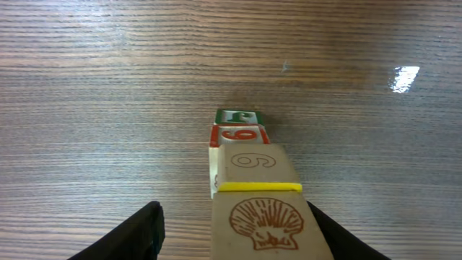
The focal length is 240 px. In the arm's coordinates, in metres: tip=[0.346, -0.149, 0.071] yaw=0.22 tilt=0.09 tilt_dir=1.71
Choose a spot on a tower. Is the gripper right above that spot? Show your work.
Tower: pixel (242, 170)
Spot straight below the gripper: (230, 136)
Gap right in the image: about 0.005 m
Gap up in the image: about 0.020 m (measured in the arm's xy plane; from this camera angle, the point appears below the landing spot)
Image right, in the arm's axes = (cos(yaw), sin(yaw)) = (cos(0.22), sin(0.22)) = (0.976, 0.218)
Image up, in the arm's axes = (-sin(yaw), cos(yaw)) = (-0.218, 0.976)
Move = gap right * image right + gap up * image up = 0.005 * (0.976, 0.218) + 0.020 * (-0.218, 0.976) = (0.001, 0.021) m
Goal = tip + move = (0.346, -0.149) + (0.001, 0.021) = (0.347, -0.128) m
Distance to move = sqrt(0.001^2 + 0.021^2) = 0.021 m
Lined up (within 0.02 m)? 0.021 >= 0.02, so no
